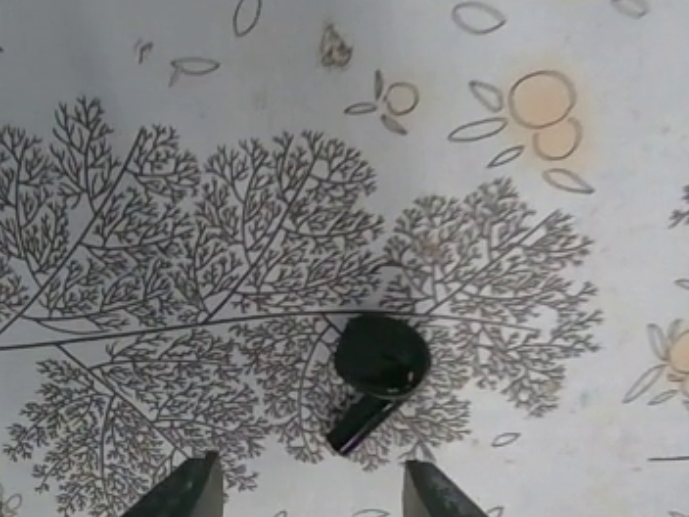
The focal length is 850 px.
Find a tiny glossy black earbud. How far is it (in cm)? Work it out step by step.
Pixel: (382, 357)
Endpoints: (334, 350), (394, 410)
Size in the image = √((394 − 334)² + (410 − 350)²) = 85 px
Actual size ≈ 1.6 cm
Distance from the camera = focal length × actual size ÷ size in the image = 850 × 1.6 ÷ 85 = 16.0 cm
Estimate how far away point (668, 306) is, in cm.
16.3
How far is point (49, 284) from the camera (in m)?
0.159
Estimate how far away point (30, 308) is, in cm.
16.0
